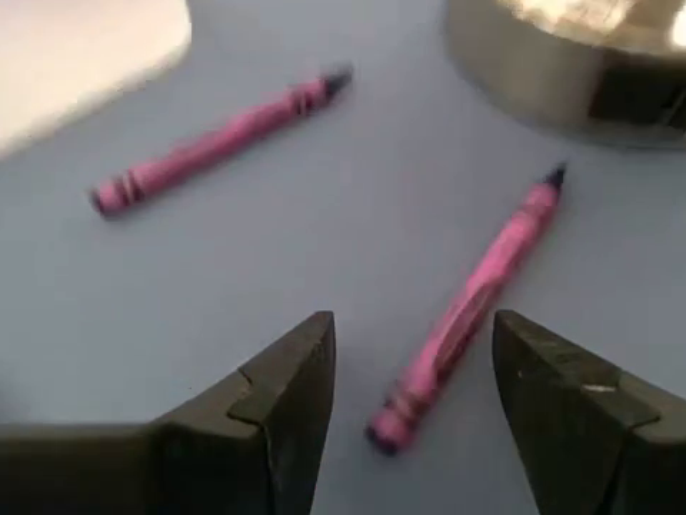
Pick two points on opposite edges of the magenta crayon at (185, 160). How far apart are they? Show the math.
Actual size: about 9.2 cm
Edge pixels: (95, 205), (351, 78)
Size in pixels = sqrt((351 - 95)^2 + (205 - 78)^2) = 286 px
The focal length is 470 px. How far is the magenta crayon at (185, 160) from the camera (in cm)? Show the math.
Distance = focal length * actual size / size in pixels = 470 * 9.2 / 286 = 15.1 cm
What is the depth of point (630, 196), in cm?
13.3
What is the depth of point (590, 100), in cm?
13.3
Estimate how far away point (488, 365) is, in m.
0.11
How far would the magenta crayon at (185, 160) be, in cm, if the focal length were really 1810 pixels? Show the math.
Distance = focal length * actual size / size in pixels = 1810 * 9.2 / 286 = 58.2 cm
